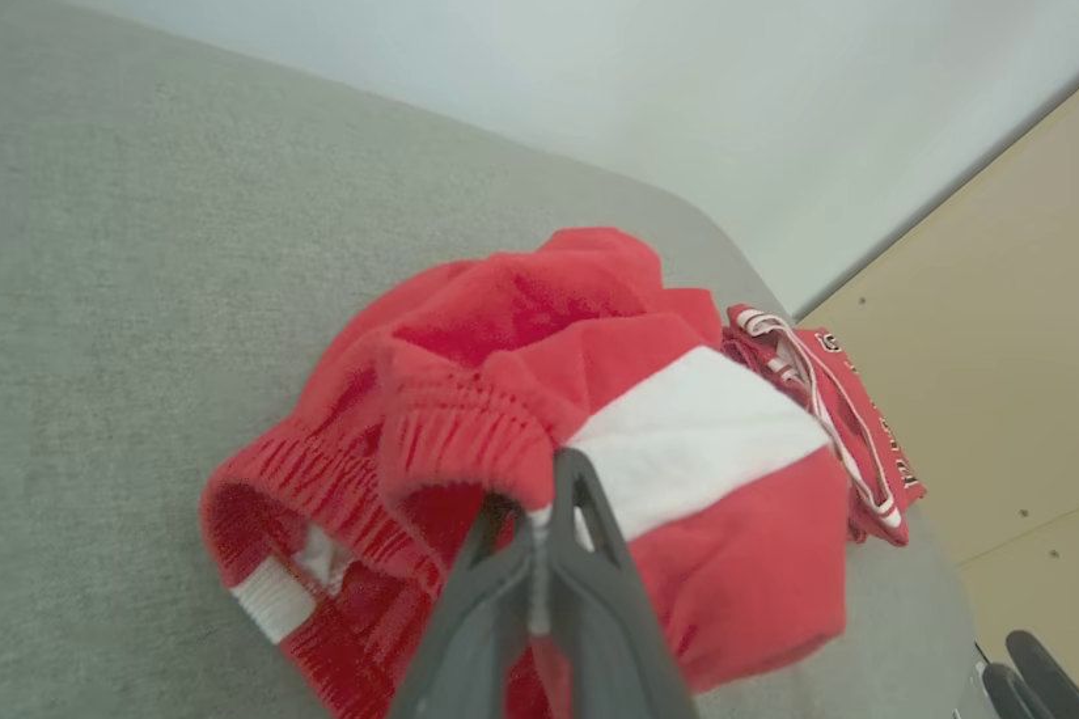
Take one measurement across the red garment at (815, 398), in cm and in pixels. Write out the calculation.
Real size ≈ 16.1 cm
Opposite edges: (756, 309), (907, 534)
Size in pixels = √((907 - 756)² + (534 - 309)²) = 271 px
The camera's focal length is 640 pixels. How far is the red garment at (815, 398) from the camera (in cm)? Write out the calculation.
Distance = focal length × real size / size in pixels = 640 × 16.1 / 271 = 38.0 cm
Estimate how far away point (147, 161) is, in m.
0.230
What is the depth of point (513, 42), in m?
0.556
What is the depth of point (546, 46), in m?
0.572
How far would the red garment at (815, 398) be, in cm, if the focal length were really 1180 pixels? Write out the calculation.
Distance = focal length × real size / size in pixels = 1180 × 16.1 / 271 = 70.1 cm
